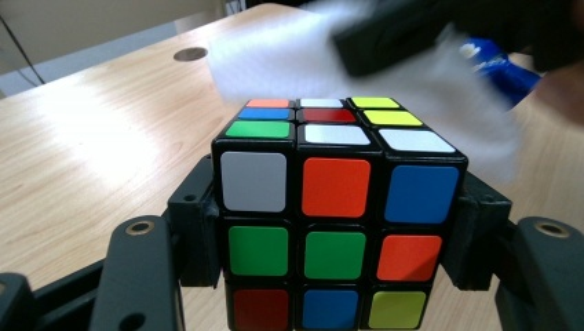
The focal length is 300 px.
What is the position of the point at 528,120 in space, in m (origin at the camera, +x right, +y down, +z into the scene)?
(0.224, -0.042, 0.280)

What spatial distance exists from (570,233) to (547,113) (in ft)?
0.971

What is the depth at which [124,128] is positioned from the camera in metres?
0.299

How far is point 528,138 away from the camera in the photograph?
26.0 centimetres

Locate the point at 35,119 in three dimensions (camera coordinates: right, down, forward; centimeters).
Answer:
(-27.6, -5.0, 31.8)

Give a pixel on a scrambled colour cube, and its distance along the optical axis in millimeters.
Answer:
[334,207], 71 millimeters

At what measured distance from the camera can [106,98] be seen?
0.345 meters

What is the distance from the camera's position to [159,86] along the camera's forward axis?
363 mm

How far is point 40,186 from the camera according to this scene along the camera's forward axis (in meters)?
0.243

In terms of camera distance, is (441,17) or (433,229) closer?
(433,229)

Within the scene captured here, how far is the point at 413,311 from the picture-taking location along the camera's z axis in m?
0.080

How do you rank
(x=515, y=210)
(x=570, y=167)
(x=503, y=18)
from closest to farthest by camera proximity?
(x=503, y=18), (x=515, y=210), (x=570, y=167)

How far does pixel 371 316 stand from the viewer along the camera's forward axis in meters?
0.080

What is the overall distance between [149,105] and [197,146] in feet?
0.341

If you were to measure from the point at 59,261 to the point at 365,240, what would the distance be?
211mm

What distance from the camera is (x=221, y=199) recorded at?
0.073 meters

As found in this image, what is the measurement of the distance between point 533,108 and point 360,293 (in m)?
0.324
